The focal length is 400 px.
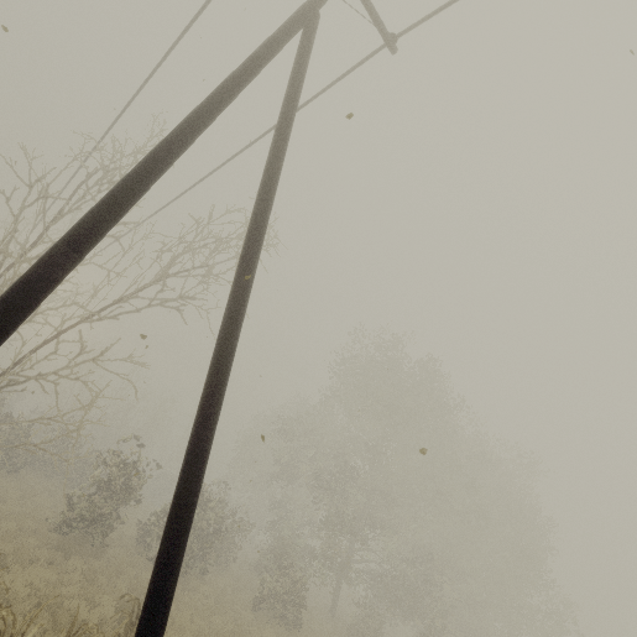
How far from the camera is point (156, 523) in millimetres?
17703

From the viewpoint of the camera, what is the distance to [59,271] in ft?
10.8

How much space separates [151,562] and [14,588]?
898 cm

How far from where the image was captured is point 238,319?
14.6 ft

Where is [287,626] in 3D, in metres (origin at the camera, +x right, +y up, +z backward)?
(-1.39, -13.25, -17.89)

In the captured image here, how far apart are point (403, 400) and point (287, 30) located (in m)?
22.5

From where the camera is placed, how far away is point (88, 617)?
985cm

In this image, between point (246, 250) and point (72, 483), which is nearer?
point (246, 250)

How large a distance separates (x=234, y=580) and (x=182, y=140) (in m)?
24.2

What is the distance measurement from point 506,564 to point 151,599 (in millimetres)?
30265

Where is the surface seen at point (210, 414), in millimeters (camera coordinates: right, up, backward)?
(-1138, -1003, -4171)

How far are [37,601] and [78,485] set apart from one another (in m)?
17.7

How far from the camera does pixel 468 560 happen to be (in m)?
27.0

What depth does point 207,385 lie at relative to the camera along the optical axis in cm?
425

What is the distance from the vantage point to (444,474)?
27417mm

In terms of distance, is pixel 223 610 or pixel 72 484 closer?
pixel 223 610

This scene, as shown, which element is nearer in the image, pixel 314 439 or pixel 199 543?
pixel 199 543

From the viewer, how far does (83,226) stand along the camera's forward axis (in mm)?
3419

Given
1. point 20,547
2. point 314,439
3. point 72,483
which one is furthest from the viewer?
point 314,439

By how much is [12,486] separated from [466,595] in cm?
2517

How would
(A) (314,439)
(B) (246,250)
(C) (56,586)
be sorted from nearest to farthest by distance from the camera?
(B) (246,250), (C) (56,586), (A) (314,439)

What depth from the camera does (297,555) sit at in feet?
73.5
